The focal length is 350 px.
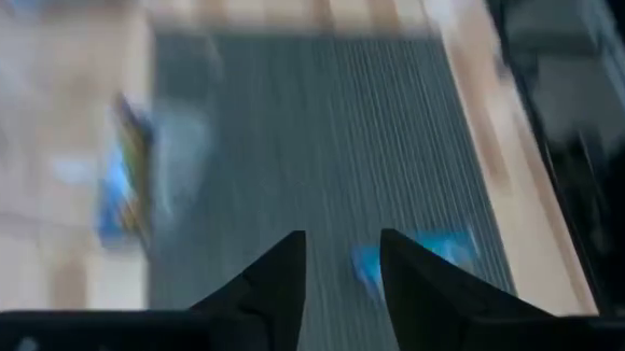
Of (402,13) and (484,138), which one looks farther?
(402,13)

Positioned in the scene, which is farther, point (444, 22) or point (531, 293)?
point (444, 22)

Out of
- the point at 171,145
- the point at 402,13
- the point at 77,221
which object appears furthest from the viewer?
the point at 402,13

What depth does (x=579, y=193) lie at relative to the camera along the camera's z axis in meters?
0.398

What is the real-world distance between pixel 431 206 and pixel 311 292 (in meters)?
0.160

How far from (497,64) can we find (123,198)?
0.488 m

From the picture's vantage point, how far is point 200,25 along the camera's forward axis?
0.417 metres

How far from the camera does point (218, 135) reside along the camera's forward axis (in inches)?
14.46

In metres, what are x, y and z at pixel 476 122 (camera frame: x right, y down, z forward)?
(0.204, -0.066, 0.433)

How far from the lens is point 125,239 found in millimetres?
313

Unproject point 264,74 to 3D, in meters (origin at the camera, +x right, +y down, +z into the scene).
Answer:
(-0.055, -0.116, 0.405)

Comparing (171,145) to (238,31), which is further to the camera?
(238,31)

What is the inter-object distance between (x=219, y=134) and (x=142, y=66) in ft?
0.383

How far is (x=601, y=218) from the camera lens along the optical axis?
404 mm

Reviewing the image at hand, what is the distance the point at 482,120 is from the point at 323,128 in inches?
8.08

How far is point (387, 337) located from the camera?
31.9 cm

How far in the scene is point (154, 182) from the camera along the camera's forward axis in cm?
33.7

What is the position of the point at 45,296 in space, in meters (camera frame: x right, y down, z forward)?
(-0.223, 0.101, 0.286)

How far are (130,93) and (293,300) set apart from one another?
14.32 inches

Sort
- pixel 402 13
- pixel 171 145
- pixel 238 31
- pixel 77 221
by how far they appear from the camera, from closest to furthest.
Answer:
pixel 77 221 < pixel 171 145 < pixel 238 31 < pixel 402 13

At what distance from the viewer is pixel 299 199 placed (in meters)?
0.356

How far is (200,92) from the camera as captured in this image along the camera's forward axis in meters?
0.383

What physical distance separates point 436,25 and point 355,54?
13.9cm
